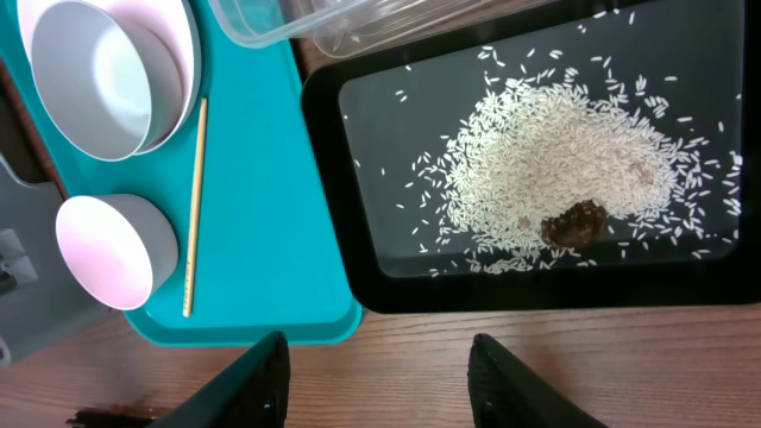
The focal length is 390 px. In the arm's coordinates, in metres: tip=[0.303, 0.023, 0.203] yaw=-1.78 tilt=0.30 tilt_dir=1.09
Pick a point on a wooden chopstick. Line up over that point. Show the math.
Wooden chopstick: at (205, 101)
Going straight down, the gripper lands at: (461, 167)
Gap right in the picture ≈ -0.218 m
Gap up in the picture ≈ 0.042 m
Picture right, in the arm's axes = (cos(yaw), sin(yaw)) = (cos(-1.78), sin(-1.78)) = (-0.208, -0.978)
Picture up, in the arm's axes = (-sin(yaw), cos(yaw)) = (0.978, -0.208)
Move = gap right × picture right + gap up × picture up = -0.218 × (-0.208, -0.978) + 0.042 × (0.978, -0.208) = (0.086, 0.204) m
Goal = tip + move = (0.303, 0.023) + (0.086, 0.204) = (0.389, 0.227) m
Distance to move = √(0.086² + 0.204²) = 0.221 m
Lined up before the move (within 0.02 m)? 0.221 ≥ 0.02, so no
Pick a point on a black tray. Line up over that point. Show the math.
Black tray: at (678, 281)
Going straight down, the gripper lands at: (461, 167)
Gap right in the picture ≈ 0.148 m
Gap up in the picture ≈ -0.064 m
Picture right, in the arm's axes = (cos(yaw), sin(yaw)) = (cos(-1.78), sin(-1.78)) = (-0.208, -0.978)
Picture up, in the arm's axes = (-sin(yaw), cos(yaw)) = (0.978, -0.208)
Move = gap right × picture right + gap up × picture up = 0.148 × (-0.208, -0.978) + (-0.064) × (0.978, -0.208) = (-0.093, -0.131) m
Goal = tip + move = (0.303, 0.023) + (-0.093, -0.131) = (0.210, -0.108) m
Distance to move = √((-0.093)² + (-0.131)²) = 0.161 m
Lined up before the move (within 0.02 m)? 0.161 ≥ 0.02, so no
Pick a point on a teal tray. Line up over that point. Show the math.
Teal tray: at (270, 279)
Going straight down, the gripper lands at: (461, 167)
Gap right in the picture ≈ -0.173 m
Gap up in the picture ≈ -0.125 m
Picture right, in the arm's axes = (cos(yaw), sin(yaw)) = (cos(-1.78), sin(-1.78)) = (-0.208, -0.978)
Picture up, in the arm's axes = (-sin(yaw), cos(yaw)) = (0.978, -0.208)
Move = gap right × picture right + gap up × picture up = -0.173 × (-0.208, -0.978) + (-0.125) × (0.978, -0.208) = (-0.086, 0.195) m
Goal = tip + move = (0.303, 0.023) + (-0.086, 0.195) = (0.217, 0.218) m
Distance to move = √((-0.086)² + 0.195²) = 0.213 m
Lined up before the move (within 0.02 m)? 0.213 ≥ 0.02, so no
